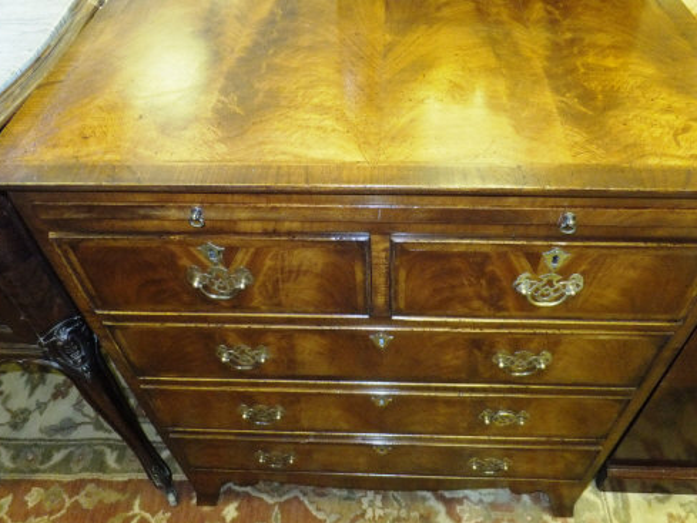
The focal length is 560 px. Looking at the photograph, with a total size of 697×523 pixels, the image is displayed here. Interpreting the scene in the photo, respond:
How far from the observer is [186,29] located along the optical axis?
90 cm

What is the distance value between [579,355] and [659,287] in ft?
0.59

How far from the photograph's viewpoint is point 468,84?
765 millimetres

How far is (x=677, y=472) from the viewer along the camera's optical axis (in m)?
1.31

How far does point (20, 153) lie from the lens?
71 centimetres

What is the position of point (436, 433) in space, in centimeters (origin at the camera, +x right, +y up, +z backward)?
(18, -34, -110)

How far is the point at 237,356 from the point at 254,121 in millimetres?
407

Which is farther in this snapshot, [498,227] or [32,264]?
[32,264]

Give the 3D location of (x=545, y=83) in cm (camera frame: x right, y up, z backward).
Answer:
(27, 25, -76)

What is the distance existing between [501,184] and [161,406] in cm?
78

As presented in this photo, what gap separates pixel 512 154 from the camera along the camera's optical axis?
0.66 meters

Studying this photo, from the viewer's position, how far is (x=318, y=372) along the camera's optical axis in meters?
0.97

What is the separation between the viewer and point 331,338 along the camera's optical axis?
888 mm

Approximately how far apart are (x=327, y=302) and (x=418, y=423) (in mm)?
392

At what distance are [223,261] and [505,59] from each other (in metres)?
0.50

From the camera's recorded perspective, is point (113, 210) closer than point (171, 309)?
Yes

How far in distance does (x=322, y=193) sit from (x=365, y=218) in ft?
0.22

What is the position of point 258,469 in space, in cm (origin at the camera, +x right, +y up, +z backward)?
(-20, -47, -126)

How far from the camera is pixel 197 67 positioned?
821mm

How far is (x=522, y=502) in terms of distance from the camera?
1366 millimetres

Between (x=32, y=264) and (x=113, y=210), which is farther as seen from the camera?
(x=32, y=264)
